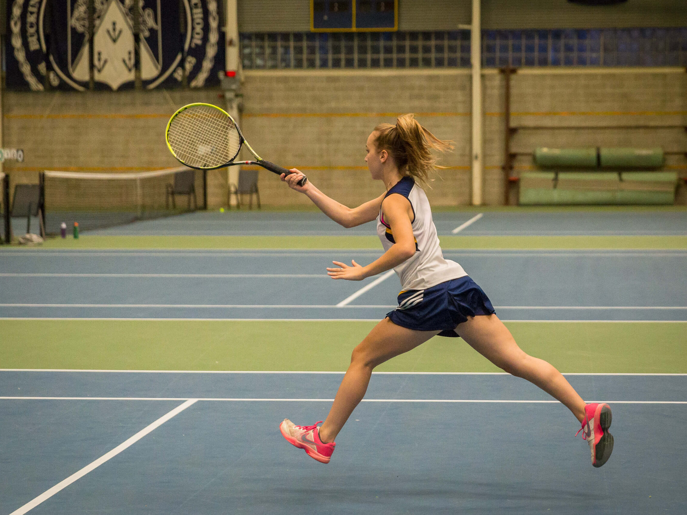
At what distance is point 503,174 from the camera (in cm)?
2716

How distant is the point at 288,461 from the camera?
418 cm

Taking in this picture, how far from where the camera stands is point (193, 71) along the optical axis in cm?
2714

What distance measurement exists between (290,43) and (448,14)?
478cm

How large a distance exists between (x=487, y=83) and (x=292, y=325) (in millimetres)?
20395

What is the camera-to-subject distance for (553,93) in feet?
88.0

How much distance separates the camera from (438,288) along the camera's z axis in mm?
3757

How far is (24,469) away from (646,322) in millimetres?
5660

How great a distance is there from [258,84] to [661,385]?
23065mm

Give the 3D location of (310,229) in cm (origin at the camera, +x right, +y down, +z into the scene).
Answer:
(-69, -58, 1911)

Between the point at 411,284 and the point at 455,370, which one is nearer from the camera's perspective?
the point at 411,284

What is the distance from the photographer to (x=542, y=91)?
1056 inches

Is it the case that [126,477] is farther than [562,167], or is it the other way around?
[562,167]

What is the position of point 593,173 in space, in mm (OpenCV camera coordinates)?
(7371, -2485, 26758)

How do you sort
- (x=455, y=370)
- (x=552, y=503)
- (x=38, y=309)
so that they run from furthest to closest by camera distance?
(x=38, y=309) → (x=455, y=370) → (x=552, y=503)

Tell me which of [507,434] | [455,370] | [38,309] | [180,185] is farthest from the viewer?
[180,185]

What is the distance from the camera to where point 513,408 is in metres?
5.07

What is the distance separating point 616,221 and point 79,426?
56.9 ft

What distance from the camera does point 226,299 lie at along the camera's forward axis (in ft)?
31.2

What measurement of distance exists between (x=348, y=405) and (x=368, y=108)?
24.0m

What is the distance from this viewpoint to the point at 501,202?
27.3 metres

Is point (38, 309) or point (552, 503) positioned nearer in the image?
point (552, 503)

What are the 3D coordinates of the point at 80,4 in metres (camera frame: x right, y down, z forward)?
(-7.78, -7.48, 26.93)
